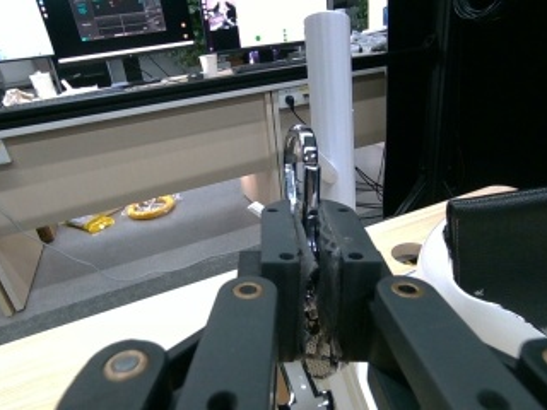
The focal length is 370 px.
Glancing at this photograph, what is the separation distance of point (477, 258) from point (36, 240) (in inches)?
81.69

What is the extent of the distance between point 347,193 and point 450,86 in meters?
1.25

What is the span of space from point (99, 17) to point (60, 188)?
2.550 feet

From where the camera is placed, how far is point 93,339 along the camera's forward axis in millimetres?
369

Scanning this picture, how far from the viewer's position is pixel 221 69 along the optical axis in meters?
1.76

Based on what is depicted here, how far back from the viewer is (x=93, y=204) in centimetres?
141.3

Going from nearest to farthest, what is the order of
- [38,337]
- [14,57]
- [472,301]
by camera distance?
[472,301]
[38,337]
[14,57]

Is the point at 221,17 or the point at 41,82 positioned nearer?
the point at 41,82

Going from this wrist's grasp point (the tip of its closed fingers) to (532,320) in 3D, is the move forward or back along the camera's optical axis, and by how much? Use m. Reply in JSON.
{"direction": "forward", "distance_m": 0.148}

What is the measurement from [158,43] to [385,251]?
1.62 metres

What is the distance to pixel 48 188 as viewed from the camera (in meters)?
1.33

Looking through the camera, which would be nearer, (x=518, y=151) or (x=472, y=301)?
(x=472, y=301)

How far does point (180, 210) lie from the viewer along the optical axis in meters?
2.18

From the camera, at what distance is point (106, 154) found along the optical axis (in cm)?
136.0

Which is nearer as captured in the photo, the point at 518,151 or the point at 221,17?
the point at 518,151

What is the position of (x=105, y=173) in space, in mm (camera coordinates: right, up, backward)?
(-627, 118, -1384)

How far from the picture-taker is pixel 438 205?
0.54 m

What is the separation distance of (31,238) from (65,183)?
634mm

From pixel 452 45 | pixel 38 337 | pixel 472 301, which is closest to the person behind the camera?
pixel 472 301

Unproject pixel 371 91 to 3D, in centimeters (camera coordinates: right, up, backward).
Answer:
(43.3, 50.0, -162.8)

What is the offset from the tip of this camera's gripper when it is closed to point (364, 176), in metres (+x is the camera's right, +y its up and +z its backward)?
(0.516, 0.169, -2.017)

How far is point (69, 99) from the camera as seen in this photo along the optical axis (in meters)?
1.06

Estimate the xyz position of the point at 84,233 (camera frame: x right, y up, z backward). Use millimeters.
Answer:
(-1042, -156, -2047)

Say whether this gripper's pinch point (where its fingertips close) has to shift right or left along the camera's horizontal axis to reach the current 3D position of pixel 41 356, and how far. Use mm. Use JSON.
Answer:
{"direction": "left", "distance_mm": 232}

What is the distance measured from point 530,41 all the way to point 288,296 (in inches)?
47.74

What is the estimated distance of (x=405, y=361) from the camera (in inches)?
2.37

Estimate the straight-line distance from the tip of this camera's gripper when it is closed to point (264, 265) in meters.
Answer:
0.04
